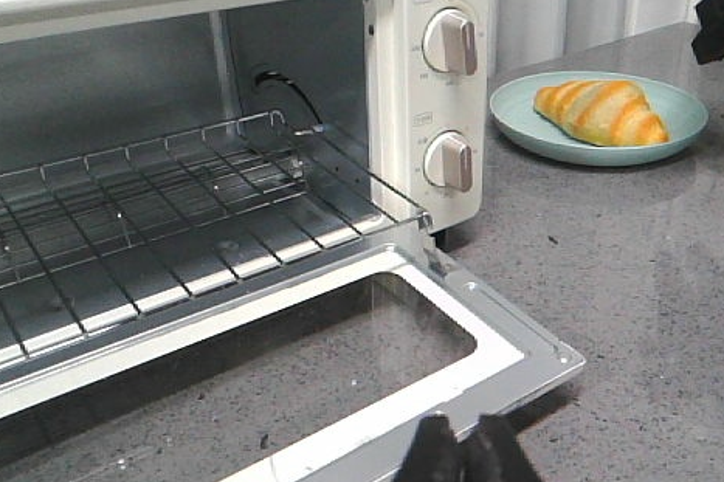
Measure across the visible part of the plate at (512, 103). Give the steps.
Actual size ≈ 18.9 cm
Opposite edges: (495, 118), (707, 118)
Size in pixels = 707 - 495 = 212 px
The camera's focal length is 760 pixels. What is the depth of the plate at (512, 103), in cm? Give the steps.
Depth = focal length * actual size / size in pixels = 760 * 18.9 / 212 = 67.8 cm
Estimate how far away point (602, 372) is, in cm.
42.3
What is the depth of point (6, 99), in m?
0.485
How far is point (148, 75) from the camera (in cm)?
53.8
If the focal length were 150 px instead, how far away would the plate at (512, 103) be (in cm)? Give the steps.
Depth = focal length * actual size / size in pixels = 150 * 18.9 / 212 = 13.4 cm
